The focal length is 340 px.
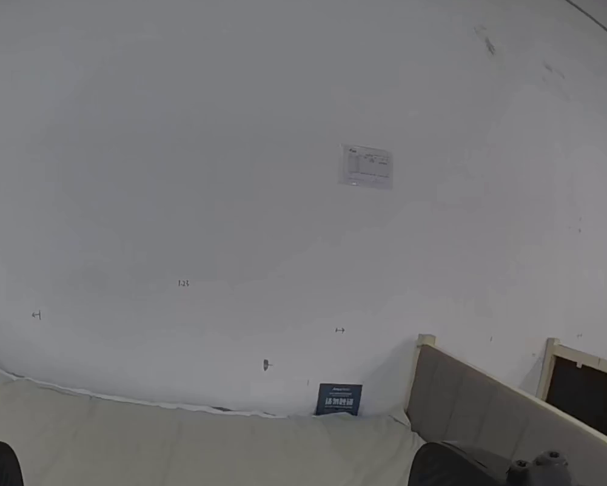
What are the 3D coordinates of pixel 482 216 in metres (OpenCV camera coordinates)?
(0.814, -0.132, 1.452)

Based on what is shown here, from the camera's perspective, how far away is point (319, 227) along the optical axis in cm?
132.5

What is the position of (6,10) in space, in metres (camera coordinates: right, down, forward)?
(-1.505, -1.402, 1.135)

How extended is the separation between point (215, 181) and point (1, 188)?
0.998 meters

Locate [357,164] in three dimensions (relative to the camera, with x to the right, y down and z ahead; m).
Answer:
(0.222, -0.312, 1.365)

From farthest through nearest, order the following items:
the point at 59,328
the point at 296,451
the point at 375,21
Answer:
the point at 375,21
the point at 59,328
the point at 296,451

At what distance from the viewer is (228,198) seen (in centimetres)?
127.7

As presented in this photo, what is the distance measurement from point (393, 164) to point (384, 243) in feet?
1.062

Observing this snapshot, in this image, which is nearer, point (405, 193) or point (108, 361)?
point (108, 361)

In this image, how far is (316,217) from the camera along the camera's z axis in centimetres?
132.6

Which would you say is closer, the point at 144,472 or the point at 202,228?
the point at 144,472

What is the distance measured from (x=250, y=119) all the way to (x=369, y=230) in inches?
24.93

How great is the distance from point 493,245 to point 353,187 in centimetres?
70.8

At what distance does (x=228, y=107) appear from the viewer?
4.260ft

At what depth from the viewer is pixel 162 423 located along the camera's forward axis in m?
0.957

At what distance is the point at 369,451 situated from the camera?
0.958m

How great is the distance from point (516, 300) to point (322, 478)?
1.231m

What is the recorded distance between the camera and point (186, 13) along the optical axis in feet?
4.265

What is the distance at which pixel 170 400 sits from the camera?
118.7 centimetres

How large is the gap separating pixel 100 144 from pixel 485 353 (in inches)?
74.78

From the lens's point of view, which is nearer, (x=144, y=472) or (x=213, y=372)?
(x=144, y=472)

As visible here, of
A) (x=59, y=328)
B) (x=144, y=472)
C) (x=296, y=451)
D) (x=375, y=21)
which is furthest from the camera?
(x=375, y=21)

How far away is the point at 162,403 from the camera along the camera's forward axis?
3.688 feet
